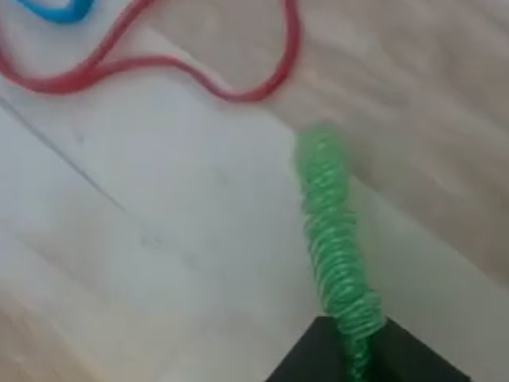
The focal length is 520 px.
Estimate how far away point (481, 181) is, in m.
0.111
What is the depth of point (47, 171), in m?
0.149
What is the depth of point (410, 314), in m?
0.117
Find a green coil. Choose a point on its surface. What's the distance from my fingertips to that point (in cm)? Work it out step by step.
Where the fingertips would meet: pixel (356, 340), depth ≈ 11.0 cm
Green coil: pixel (348, 299), depth ≈ 10.8 cm
Forward = object depth - fingertip depth = 10.8 - 11.0 = -0.2 cm
Right of the fingertips ≈ -0.2 cm
Down from the fingertips ≈ -0.9 cm
Total distance = sqrt(forward^2 + right^2 + down^2) = sqrt((-0.2)^2 + (-0.2)^2 + (-0.9)^2) = 0.9 cm
